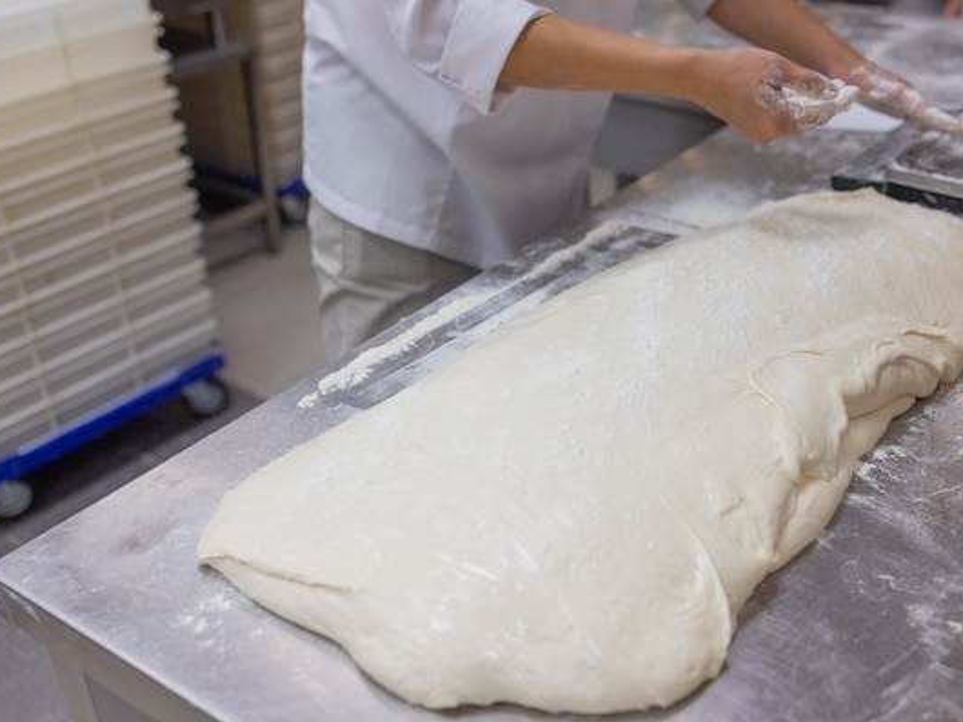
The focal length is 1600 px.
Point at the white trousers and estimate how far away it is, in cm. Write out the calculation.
Position in the image: (369, 280)
Endpoints: (317, 275), (473, 275)
Apparent size = 473 - 317 = 156 px
Physical size ≈ 19.2 cm
Distance from the camera = focal length × physical size / apparent size = 1600 × 19.2 / 156 = 196.9 cm
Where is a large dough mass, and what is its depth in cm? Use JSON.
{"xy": [622, 461], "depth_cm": 139.0}
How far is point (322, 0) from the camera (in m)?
1.850
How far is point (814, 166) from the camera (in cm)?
214.6
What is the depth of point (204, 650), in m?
1.308
